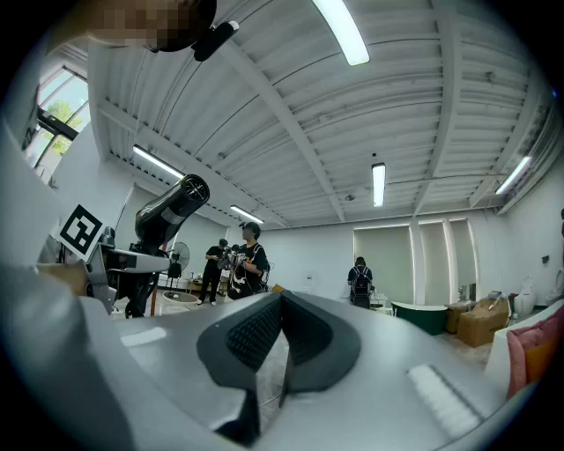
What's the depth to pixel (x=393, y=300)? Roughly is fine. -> roughly 2.5 meters
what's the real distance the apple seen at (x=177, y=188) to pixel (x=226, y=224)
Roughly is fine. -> I can't find the apple in this picture.
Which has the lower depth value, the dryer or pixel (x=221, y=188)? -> the dryer
